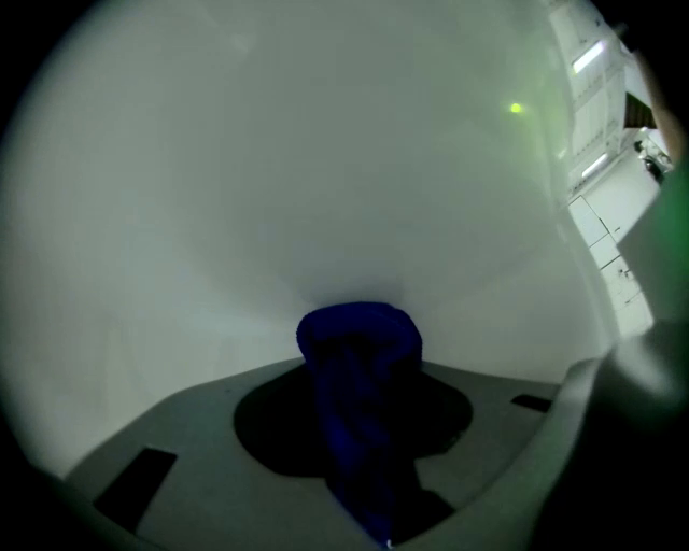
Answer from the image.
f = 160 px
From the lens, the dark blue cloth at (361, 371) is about 3.5 inches away.
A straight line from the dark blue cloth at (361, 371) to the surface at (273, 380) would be 1.9 inches long.
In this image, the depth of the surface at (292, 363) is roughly 3.8 inches.
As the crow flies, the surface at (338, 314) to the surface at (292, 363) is 1.8 inches.
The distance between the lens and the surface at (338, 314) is 4.1 inches.
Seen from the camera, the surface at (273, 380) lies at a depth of 2.8 inches.
